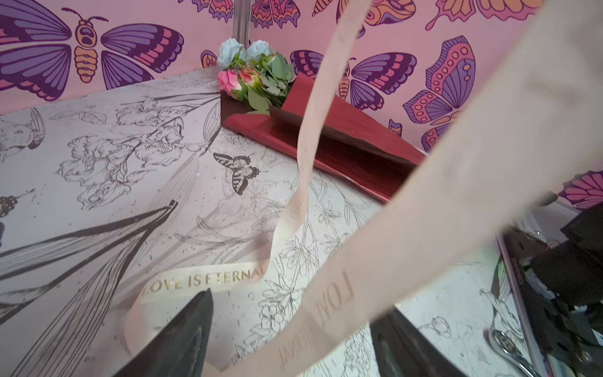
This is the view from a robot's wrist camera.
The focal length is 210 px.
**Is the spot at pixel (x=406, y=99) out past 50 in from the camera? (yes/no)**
No.

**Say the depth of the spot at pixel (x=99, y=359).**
6.2 in.

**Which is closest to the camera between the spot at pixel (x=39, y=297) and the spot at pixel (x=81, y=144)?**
The spot at pixel (x=39, y=297).

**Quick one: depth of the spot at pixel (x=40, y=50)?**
12.7 in.

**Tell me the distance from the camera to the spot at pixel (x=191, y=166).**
12.1 in.

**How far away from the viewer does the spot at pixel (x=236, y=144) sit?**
14.4 in.

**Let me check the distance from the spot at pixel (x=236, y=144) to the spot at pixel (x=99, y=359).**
11.2 in.

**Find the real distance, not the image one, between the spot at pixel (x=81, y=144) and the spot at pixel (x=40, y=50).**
6.8 in.

